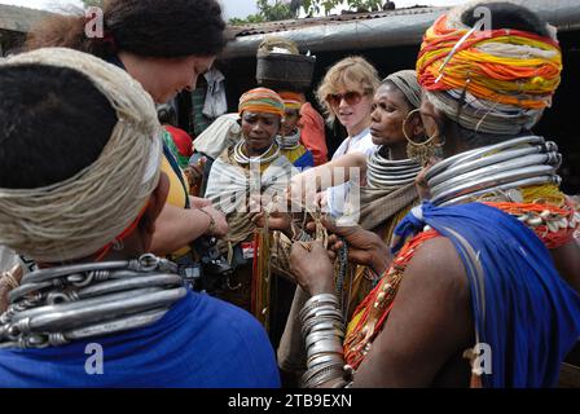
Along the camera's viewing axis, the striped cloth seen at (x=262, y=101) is 3617mm out.
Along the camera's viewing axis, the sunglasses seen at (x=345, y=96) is 3645mm out.
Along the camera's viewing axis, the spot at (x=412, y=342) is 1906mm out.
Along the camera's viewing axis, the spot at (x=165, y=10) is 2255mm out.
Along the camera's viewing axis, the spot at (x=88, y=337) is 1728mm out.
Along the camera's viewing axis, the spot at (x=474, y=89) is 2003mm out.
